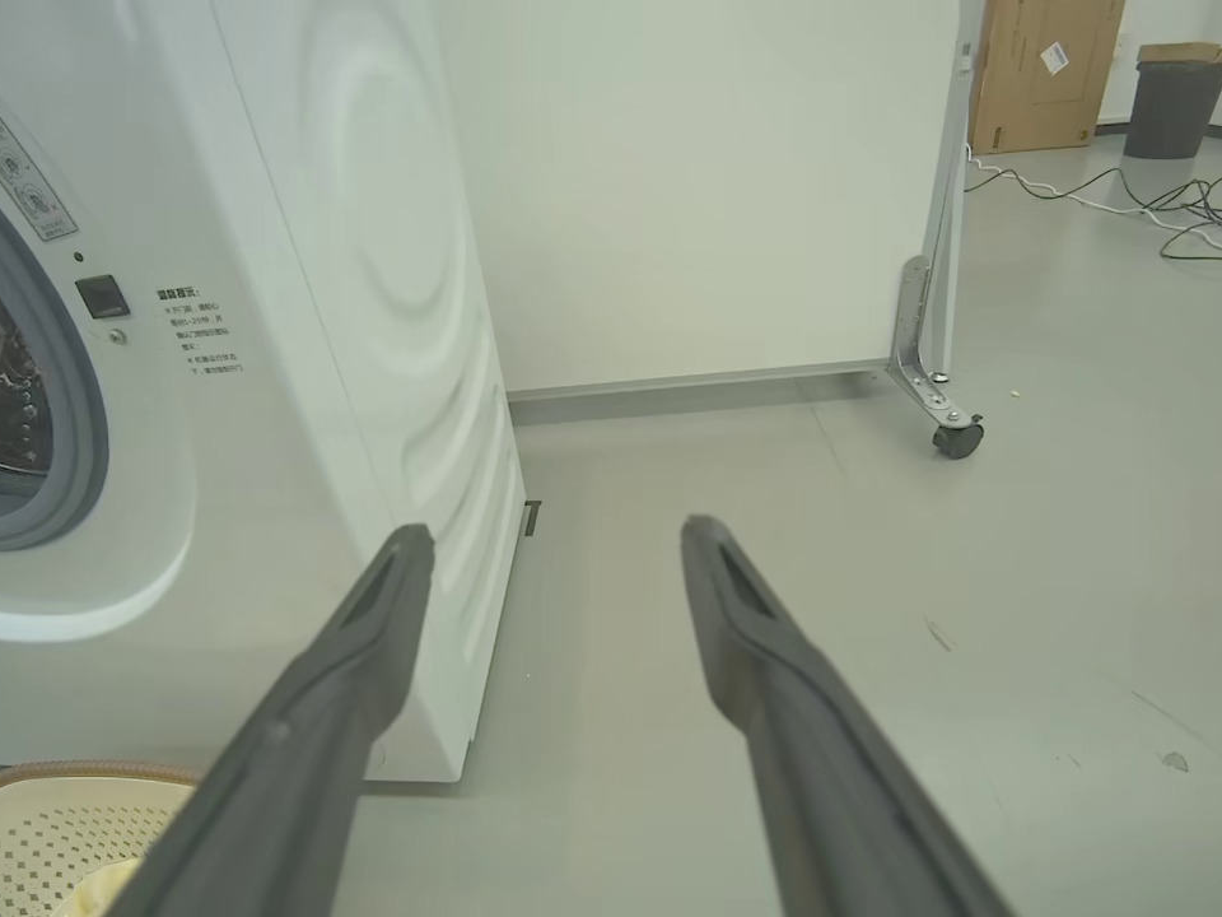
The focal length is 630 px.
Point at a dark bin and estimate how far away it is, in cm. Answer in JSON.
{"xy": [1186, 68], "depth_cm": 192.2}
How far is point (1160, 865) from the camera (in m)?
0.43
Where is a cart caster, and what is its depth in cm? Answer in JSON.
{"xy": [954, 437], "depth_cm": 84.3}
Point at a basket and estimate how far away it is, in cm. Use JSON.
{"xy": [55, 819], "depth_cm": 48.4}
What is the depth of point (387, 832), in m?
0.54
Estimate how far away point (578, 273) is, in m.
0.92
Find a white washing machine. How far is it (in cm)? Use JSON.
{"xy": [122, 361], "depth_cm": 34.3}
